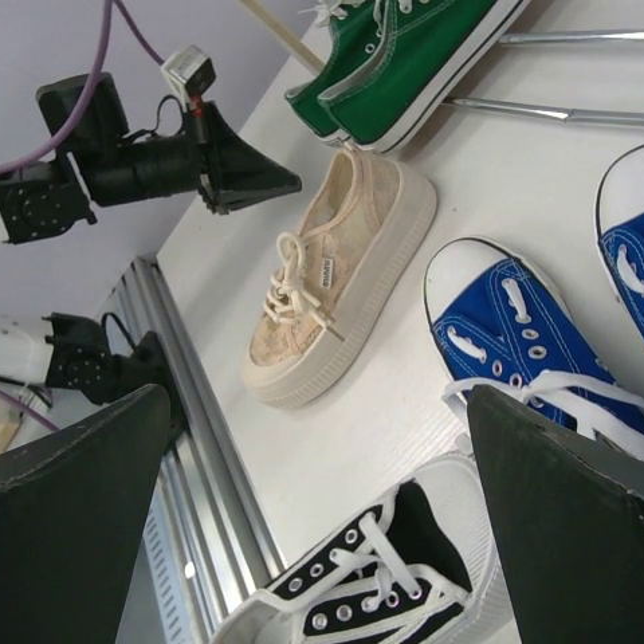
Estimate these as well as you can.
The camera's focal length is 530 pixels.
> Judging from the image, how far is the green sneaker at (x=435, y=39) from the beige sneaker at (x=370, y=215)?
1. 15.9 cm
2. 33.7 cm
1.
> Check the length of the beige sneaker at (x=370, y=215).
1. 64.3 cm
2. 14.4 cm
3. 39.0 cm
4. 23.7 cm
4.
> How wide must the gripper open to fit around the beige sneaker at (x=370, y=215)?
1. 5.1 cm
2. 2.6 cm
3. 9.9 cm
4. 19.3 cm
3.
> depth of the beige sneaker at (x=370, y=215)
1. 42.8 cm
2. 21.9 cm
1.
